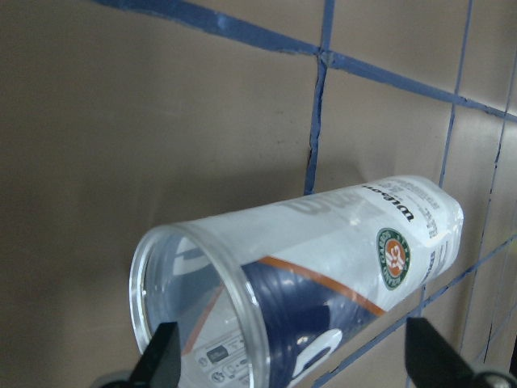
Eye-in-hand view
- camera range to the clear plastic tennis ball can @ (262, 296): 0.119 metres.
